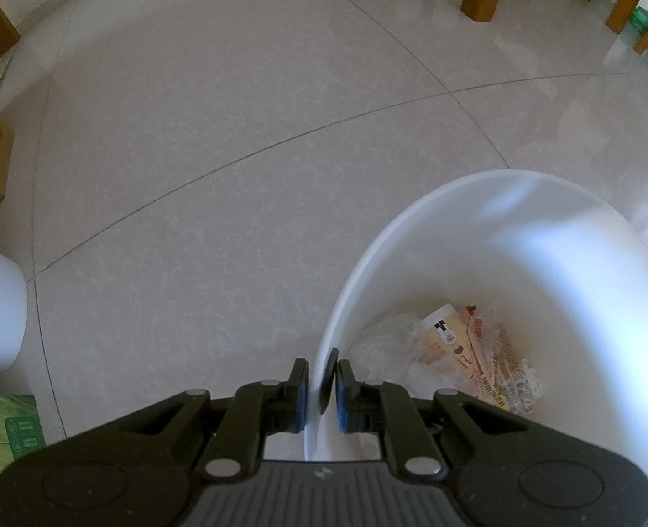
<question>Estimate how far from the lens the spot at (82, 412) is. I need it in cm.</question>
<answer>About 32.5 centimetres.</answer>
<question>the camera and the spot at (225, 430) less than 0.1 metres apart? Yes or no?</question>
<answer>Yes.</answer>
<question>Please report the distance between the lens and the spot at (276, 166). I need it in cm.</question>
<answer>About 42.6 centimetres.</answer>
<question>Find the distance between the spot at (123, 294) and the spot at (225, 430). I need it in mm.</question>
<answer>About 379 millimetres.</answer>
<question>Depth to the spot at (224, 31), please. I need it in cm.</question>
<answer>About 54.2 centimetres.</answer>
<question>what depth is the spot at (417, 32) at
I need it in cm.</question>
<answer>About 53.5 centimetres.</answer>
